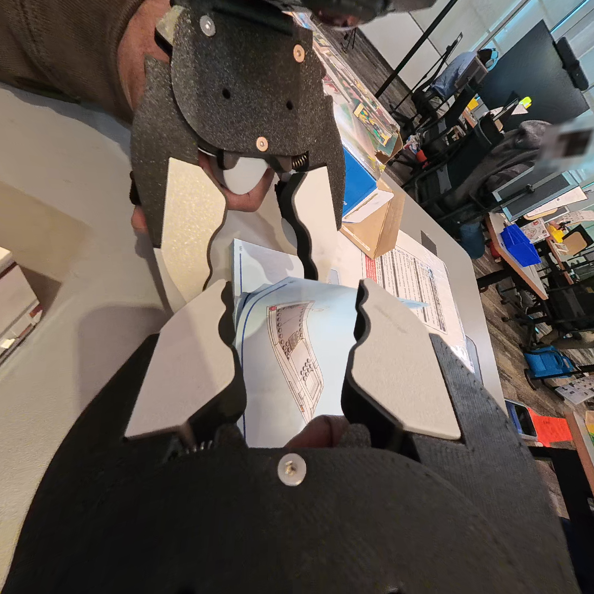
[request] When you look at this photo, can you tell me which of the two, point (x=473, y=1) or point (x=299, y=211), is positioned farther away from the camera that took it? Format: JSON
[reply] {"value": "point (x=473, y=1)"}
[request] Point (x=432, y=121) or point (x=429, y=170): which one is farther away from the camera? Format: JSON
[reply] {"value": "point (x=432, y=121)"}
[request] Say which is more distant from the camera: point (x=173, y=15) or point (x=471, y=234). Format: JSON
[reply] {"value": "point (x=471, y=234)"}
[request] Quick one: depth of point (x=486, y=13) in m? Format: JSON
[reply] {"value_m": 4.24}
[request] I want to know how far point (x=299, y=211) is from point (x=471, y=234). Use m. Format: JSON
[reply] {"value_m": 2.40}
